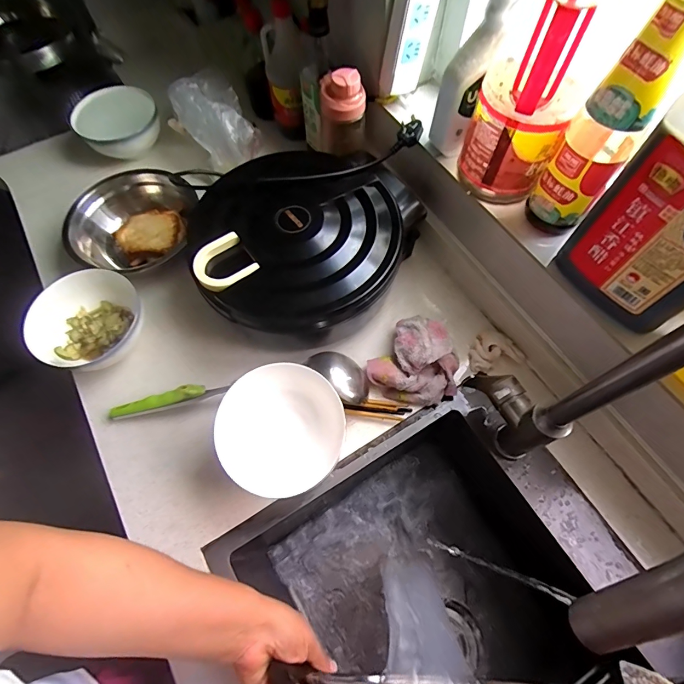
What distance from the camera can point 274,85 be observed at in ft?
2.27

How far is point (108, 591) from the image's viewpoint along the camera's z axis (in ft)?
1.06

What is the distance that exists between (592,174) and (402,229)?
21.8cm

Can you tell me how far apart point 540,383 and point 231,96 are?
67.9 cm

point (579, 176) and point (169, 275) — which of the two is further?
point (169, 275)

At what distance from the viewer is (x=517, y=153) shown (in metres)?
0.44

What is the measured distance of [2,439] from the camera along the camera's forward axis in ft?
5.04

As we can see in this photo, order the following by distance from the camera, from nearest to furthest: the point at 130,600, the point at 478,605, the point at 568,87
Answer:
the point at 130,600 < the point at 568,87 < the point at 478,605

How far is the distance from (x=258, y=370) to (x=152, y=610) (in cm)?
24.5

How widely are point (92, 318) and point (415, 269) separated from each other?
51.7cm

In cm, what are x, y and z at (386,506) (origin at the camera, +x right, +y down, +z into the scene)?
(7.3, 27.3, 64.9)

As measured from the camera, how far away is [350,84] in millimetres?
529

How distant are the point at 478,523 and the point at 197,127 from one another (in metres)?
0.82

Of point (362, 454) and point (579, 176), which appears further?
point (362, 454)

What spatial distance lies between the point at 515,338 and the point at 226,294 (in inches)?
16.29

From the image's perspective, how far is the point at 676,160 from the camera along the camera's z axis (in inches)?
12.30

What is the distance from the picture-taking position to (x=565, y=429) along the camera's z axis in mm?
400

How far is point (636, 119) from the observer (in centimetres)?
35.6

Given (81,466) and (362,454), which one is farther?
(81,466)

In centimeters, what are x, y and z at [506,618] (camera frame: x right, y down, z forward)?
(25.0, 41.9, 59.2)

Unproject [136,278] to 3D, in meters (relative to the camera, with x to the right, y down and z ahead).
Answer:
(-0.329, -0.102, 0.625)

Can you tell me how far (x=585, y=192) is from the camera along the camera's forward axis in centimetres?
42.7

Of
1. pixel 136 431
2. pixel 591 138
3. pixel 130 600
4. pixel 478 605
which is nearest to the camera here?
pixel 130 600
